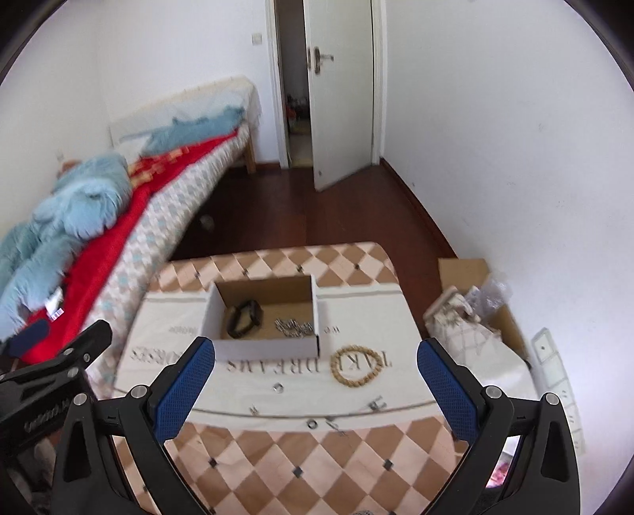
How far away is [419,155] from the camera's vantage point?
1.360 meters

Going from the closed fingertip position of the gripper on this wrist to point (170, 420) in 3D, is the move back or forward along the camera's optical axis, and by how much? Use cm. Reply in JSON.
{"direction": "back", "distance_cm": 6.8}

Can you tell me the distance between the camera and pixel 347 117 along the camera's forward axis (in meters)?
1.616

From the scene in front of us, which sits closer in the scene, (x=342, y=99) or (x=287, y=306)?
(x=287, y=306)

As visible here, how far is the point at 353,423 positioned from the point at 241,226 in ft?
4.606

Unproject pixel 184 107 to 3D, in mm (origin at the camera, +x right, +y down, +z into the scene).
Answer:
(-1141, -1414, 1565)

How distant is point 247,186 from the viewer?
194.3cm

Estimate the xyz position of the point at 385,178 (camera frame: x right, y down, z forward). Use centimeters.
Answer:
(61.2, -79.3, 195.9)

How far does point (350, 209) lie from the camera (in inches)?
61.91

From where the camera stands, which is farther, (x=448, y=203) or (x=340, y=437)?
(x=448, y=203)

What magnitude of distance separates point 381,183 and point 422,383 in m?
1.817

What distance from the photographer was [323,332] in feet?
1.354

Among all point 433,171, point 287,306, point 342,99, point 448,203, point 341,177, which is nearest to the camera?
point 287,306

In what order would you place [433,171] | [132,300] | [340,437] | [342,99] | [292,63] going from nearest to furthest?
1. [340,437]
2. [132,300]
3. [433,171]
4. [342,99]
5. [292,63]

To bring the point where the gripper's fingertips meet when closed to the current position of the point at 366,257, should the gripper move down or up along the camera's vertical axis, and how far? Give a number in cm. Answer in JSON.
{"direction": "up", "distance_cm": 6.3}

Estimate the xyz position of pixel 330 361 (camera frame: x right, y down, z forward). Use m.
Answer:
(0.024, 0.148, 0.372)

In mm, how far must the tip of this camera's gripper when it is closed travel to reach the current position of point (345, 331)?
296

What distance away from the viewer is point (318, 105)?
1348 millimetres

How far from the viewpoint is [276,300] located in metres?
0.451

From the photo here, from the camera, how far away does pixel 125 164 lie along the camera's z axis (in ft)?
3.443

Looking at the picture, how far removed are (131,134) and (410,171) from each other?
256.6cm

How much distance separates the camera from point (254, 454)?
0.864 ft

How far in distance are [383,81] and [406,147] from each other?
0.744 metres

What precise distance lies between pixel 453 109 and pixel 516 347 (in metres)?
1.083

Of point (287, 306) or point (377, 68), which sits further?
point (377, 68)

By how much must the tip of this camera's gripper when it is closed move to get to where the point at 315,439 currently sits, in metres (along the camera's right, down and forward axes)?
(-0.001, 0.200, 0.153)

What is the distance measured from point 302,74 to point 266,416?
16.627 ft
